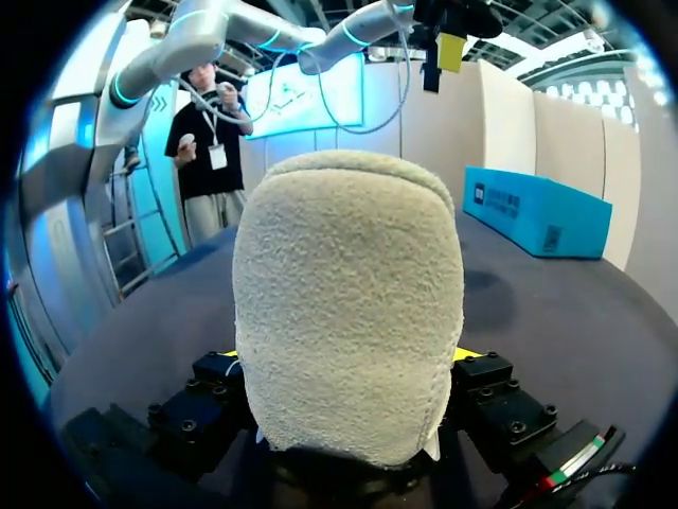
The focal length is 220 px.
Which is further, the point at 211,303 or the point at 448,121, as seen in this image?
the point at 448,121

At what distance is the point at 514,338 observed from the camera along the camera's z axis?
0.486 feet

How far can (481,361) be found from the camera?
0.072 metres

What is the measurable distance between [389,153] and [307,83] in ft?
2.955

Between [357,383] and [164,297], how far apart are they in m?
0.284

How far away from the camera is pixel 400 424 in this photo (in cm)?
4.8

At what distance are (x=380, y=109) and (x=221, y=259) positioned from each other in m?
1.837

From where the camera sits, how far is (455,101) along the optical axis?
1.256 m

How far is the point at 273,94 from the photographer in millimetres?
1370

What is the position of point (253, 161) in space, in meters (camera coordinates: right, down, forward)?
(-0.870, -0.864, 1.668)

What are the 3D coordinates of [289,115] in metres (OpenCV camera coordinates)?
(-0.500, -1.142, 1.427)

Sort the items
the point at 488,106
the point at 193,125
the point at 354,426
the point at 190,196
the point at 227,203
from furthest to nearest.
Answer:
the point at 488,106
the point at 227,203
the point at 190,196
the point at 193,125
the point at 354,426

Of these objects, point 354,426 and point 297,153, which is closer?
point 354,426

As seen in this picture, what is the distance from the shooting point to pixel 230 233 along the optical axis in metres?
0.430

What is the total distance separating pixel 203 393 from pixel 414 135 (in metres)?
1.927

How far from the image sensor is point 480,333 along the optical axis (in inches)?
6.36

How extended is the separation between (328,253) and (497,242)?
0.428 metres

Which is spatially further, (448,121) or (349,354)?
(448,121)

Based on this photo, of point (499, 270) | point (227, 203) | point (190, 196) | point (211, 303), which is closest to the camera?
point (211, 303)

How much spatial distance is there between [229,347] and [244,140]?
2.014 metres

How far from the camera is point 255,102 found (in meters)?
1.415

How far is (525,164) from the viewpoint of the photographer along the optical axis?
1.395 m

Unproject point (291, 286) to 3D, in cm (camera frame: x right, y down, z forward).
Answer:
(-1.5, 0.6, 5.1)
